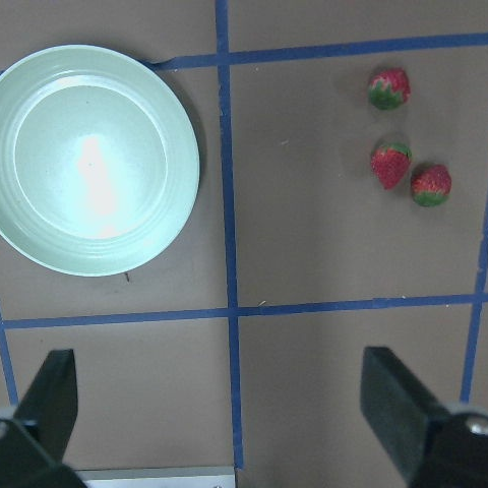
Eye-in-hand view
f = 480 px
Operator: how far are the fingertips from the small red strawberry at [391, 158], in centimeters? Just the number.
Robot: 30.6
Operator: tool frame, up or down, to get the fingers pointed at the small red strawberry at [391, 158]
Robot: up
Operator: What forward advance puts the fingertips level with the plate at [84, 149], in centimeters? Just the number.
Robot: 27.7
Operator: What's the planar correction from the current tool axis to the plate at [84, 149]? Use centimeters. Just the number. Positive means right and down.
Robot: [-10.5, -6.4]
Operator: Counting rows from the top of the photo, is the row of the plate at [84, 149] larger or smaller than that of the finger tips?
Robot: smaller
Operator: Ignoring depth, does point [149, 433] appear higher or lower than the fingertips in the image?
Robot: lower
